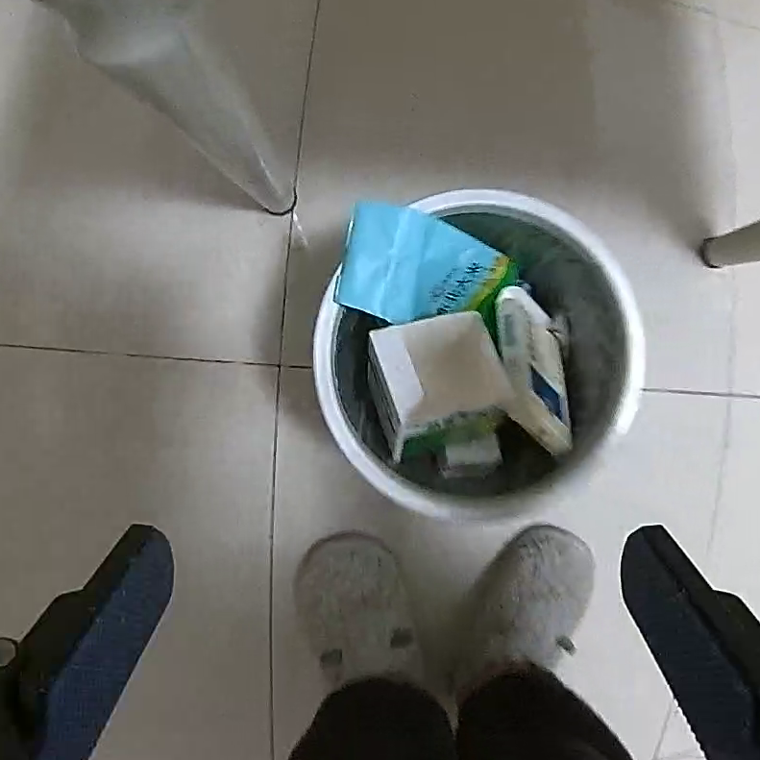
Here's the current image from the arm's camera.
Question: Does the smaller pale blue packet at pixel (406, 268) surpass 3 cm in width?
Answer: yes

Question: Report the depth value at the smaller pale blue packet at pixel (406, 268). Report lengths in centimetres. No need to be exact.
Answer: 42

